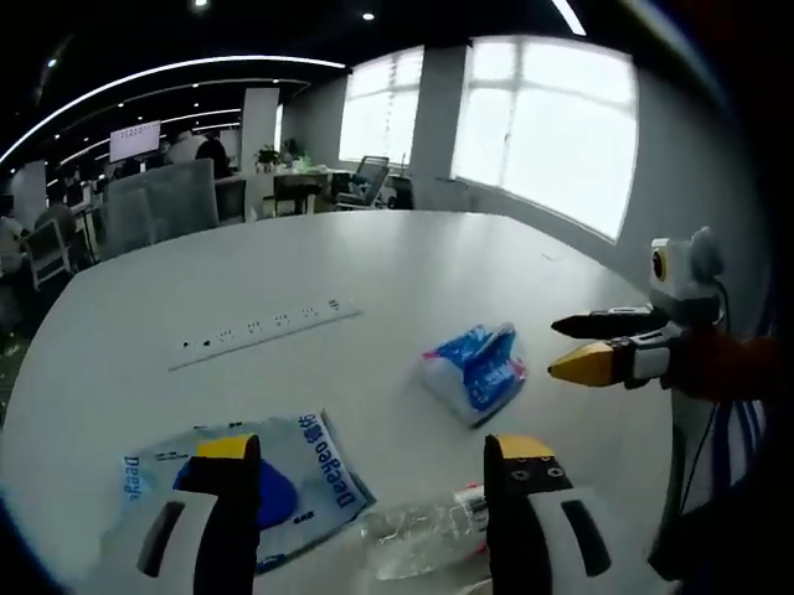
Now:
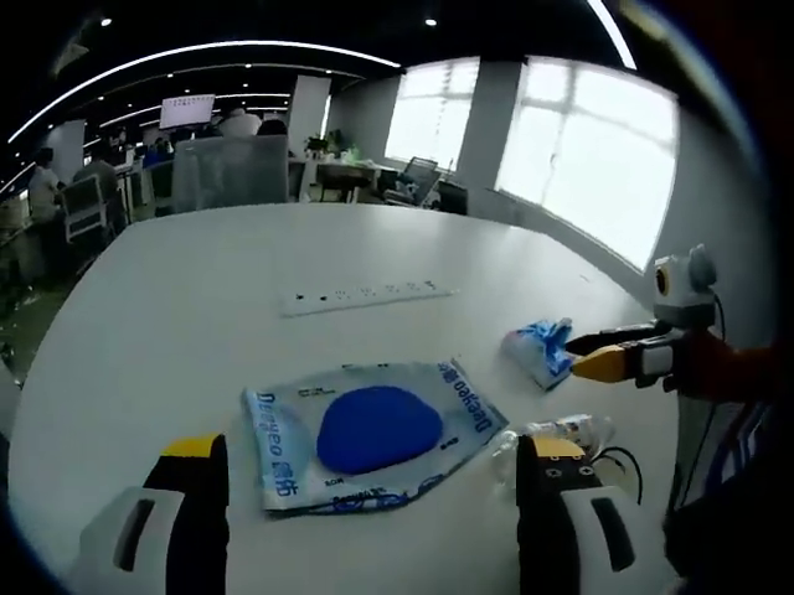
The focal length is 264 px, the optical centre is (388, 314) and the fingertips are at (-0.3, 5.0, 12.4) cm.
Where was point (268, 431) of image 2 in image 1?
[130, 493]
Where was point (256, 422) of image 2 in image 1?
[123, 484]
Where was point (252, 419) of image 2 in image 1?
[127, 480]
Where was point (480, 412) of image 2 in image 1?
[341, 483]
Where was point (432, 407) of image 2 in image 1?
[284, 474]
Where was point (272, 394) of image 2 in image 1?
[137, 458]
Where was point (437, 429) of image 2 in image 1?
[290, 500]
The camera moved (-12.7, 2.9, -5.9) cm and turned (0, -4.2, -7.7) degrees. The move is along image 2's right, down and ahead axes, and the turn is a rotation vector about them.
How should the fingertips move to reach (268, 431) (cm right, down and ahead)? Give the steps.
In image 1: (130, 493)
Lens distortion: too large to triangulate
Depth ~ 18.5 cm
Right of the camera ~ -9.8 cm
Down from the camera ~ 9.7 cm
From the fingertips = (right, down, depth) - fingertips = (-9.8, 9.7, 18.5) - (-0.3, 5.0, 12.4) = (-9.5, 4.7, 6.1) cm
If I closed now, would that point be between the fingertips? no
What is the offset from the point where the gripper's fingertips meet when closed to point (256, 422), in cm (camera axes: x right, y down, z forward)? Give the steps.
In image 1: (123, 484)
Lens distortion: too large to triangulate
Depth ~ 19.1 cm
Right of the camera ~ -11.2 cm
Down from the camera ~ 9.2 cm
From the fingertips = (right, down, depth) - fingertips = (-11.2, 9.2, 19.1) - (-0.3, 5.0, 12.4) = (-10.9, 4.2, 6.7) cm
If I closed now, would that point be between the fingertips? no
